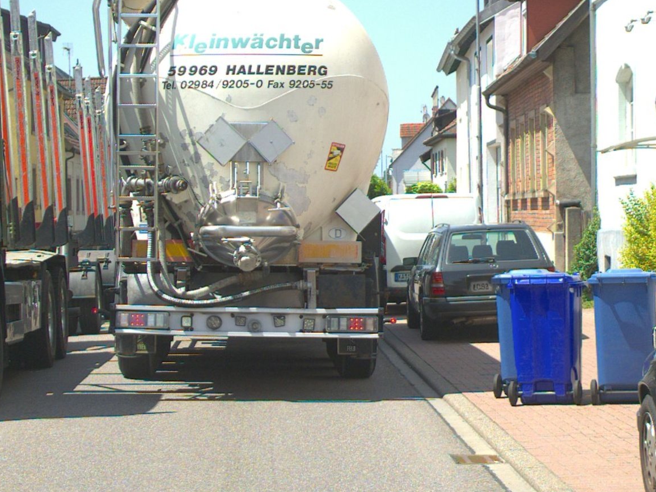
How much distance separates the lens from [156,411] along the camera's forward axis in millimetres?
15419

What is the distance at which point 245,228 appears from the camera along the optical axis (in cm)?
1588

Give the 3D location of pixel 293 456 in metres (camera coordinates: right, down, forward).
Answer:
(-0.22, 1.35, 12.60)

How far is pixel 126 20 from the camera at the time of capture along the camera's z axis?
16835 millimetres

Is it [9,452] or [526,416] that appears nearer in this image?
[9,452]

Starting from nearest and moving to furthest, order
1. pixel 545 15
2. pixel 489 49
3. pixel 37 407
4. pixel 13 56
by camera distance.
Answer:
pixel 37 407
pixel 13 56
pixel 545 15
pixel 489 49

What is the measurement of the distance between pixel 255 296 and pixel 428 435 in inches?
112

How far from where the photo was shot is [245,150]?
16136mm

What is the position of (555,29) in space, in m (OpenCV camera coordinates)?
(4.82, -4.56, 41.08)

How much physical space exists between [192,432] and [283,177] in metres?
3.01

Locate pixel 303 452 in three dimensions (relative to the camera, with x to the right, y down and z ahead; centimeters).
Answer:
(-16, 135, 1276)

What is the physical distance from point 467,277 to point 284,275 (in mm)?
7396

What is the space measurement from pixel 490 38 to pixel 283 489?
43284mm

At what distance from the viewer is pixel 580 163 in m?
36.4

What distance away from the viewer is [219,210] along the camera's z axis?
16324 mm

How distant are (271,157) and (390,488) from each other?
5.55 meters

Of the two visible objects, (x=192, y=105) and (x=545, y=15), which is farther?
(x=545, y=15)

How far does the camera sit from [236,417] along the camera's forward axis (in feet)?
49.5

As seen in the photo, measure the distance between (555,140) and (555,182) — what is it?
1.00m

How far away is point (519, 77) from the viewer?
41848 millimetres

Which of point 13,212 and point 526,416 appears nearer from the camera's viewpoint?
point 526,416

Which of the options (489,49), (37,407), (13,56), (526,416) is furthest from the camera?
(489,49)

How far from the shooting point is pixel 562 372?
613 inches
